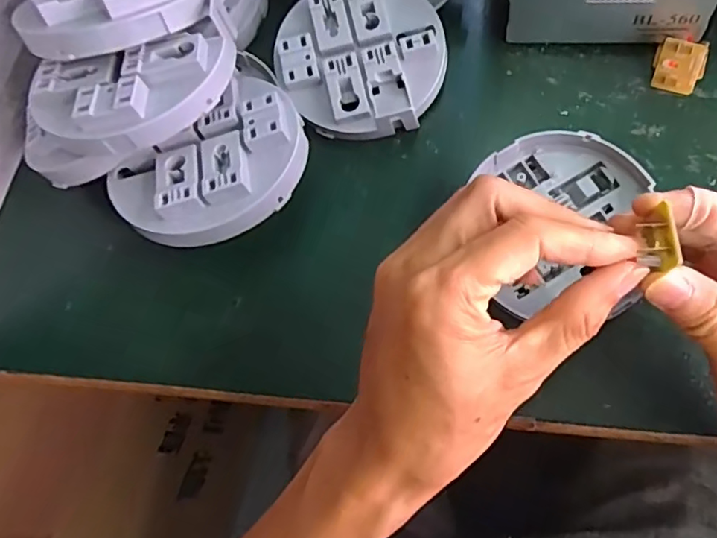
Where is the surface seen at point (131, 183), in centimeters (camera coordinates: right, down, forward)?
(-11.7, -4.7, 31.4)

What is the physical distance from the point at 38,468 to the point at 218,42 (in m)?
0.40

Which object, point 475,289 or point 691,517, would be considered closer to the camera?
point 475,289

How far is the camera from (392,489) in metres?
0.22

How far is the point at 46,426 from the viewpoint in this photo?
0.51 metres

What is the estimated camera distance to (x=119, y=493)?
715 mm

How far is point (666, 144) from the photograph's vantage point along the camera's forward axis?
11.84 inches

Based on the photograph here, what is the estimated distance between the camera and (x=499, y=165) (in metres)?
0.30

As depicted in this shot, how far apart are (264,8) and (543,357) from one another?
30.2 cm

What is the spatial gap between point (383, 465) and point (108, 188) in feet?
0.67

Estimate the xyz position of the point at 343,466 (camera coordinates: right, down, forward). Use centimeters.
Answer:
(-0.4, 7.5, 22.8)

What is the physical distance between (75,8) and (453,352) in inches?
9.89

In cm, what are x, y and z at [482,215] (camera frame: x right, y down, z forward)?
(4.6, -2.0, 20.1)

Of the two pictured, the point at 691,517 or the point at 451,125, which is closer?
the point at 451,125

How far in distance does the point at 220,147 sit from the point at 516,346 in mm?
185

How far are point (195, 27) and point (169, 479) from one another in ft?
2.13

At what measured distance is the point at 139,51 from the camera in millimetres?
292

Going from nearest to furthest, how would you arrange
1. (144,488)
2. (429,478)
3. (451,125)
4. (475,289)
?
1. (475,289)
2. (429,478)
3. (451,125)
4. (144,488)

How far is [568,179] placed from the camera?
295 mm

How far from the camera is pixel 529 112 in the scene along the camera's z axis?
1.063 feet

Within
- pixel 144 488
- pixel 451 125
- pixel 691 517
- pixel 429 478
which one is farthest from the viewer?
pixel 144 488

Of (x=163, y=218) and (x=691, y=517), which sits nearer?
(x=163, y=218)

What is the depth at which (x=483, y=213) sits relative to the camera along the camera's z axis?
7.90 inches
